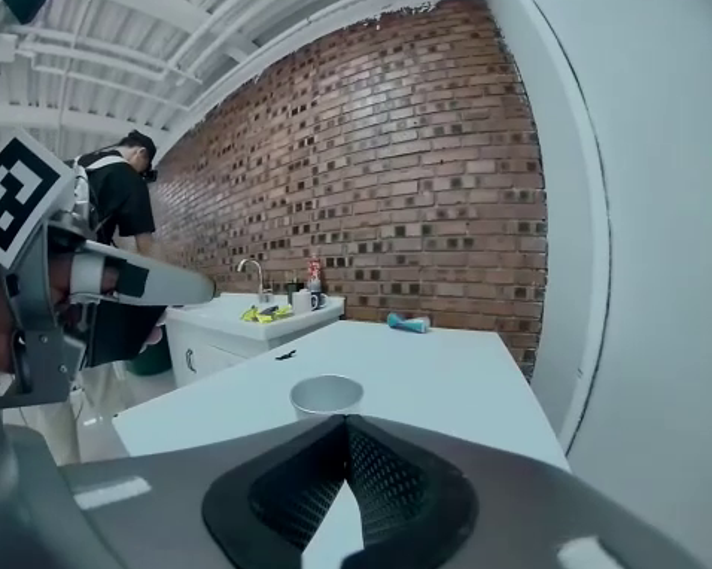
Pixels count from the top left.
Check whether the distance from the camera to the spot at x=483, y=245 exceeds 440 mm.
yes
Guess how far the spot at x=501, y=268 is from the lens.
About 76.6 cm.
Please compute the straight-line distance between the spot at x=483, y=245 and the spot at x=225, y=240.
It's about 157.8 cm.
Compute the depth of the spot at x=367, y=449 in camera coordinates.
Estimated at 7.6 cm.
